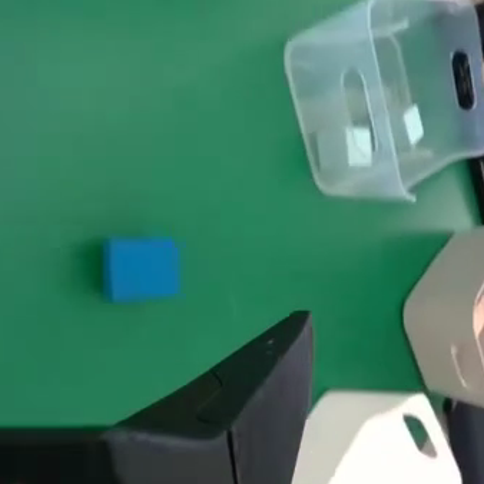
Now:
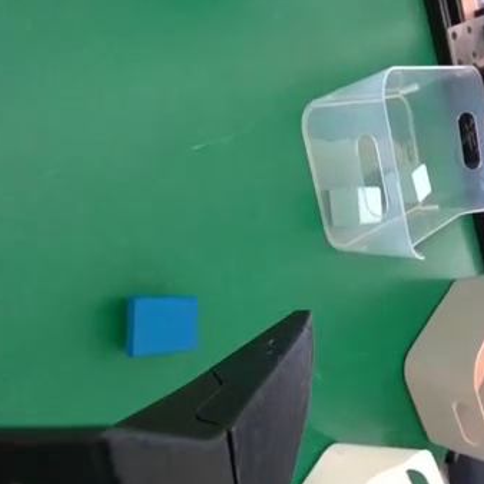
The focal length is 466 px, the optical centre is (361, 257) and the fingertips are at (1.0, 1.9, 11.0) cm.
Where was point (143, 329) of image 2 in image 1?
[122, 275]
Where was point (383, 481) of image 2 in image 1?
[379, 424]
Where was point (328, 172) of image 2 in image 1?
[314, 113]
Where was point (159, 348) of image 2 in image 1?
[141, 294]
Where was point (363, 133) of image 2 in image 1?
[349, 71]
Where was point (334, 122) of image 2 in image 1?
[318, 60]
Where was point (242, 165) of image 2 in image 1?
[220, 102]
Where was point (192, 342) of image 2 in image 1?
[175, 287]
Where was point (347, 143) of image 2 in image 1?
[333, 83]
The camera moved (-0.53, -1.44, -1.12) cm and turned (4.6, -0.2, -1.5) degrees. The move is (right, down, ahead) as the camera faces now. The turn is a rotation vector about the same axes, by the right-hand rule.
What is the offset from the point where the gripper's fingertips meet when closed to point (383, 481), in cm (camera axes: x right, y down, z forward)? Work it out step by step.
In image 1: (379, 424)
Lens distortion: small, but the parallax is too slight for a reliable depth
Estimated depth ≈ 32.8 cm
Right of the camera = (x − centre x) × depth / focal length = (383 − 361) × 32.8 / 466 = 1.5 cm
Down from the camera = (y − centre y) × depth / focal length = (481 − 257) × 32.8 / 466 = 15.8 cm
From the fingertips = (right, down, depth) − fingertips = (1.5, 15.8, 32.8) − (1.0, 1.9, 11.0) = (0.5, 13.9, 21.8) cm
Would the fingertips close on that exact spot? no
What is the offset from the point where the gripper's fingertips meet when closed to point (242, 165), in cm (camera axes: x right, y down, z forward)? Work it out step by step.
In image 1: (220, 102)
Lens distortion: small
With the camera's turn undone = (220, 102) rotated by (-4.6, 0.2, 1.5) degrees = (229, 139)
Disparity in y = 139 − 165 = -26 px
Pixels from centre = 139 − 257 = -118 px
Depth = (focal length × move down − pixels from centre × move ahead) / disparity = (466 × (-1.44) − (-118) × (-1.12)) / (-26) = (-671.04 − 132.16) / (-26) = -803.2 / (-26) = 30.9 cm
Right of the camera = (x − centre x) × depth / focal length = (242 − 361) × 30.9 / 466 = -7.9 cm
Down from the camera = (y − centre y) × depth / focal length = (165 − 257) × 30.9 / 466 = -6.1 cm
From the fingertips = (right, down, depth) − fingertips = (-7.9, -6.1, 30.9) − (1.0, 1.9, 11.0) = (-8.9, -8.0, 19.9) cm
Would the fingertips close on that exact spot? no
